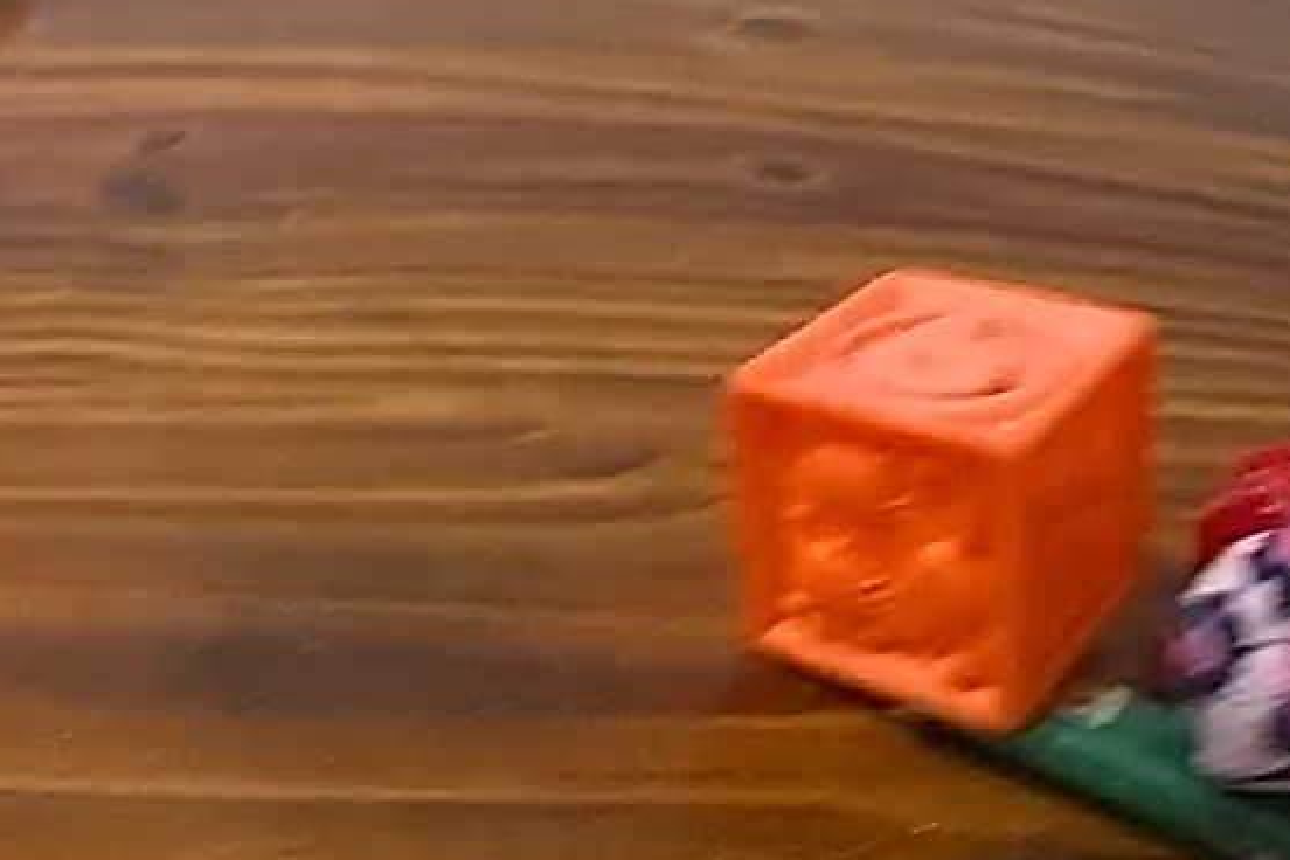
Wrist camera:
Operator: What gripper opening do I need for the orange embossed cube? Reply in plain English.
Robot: The width of the orange embossed cube is 2.8 in.
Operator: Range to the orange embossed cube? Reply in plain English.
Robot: The orange embossed cube lies at roughly 8.2 in from the camera.
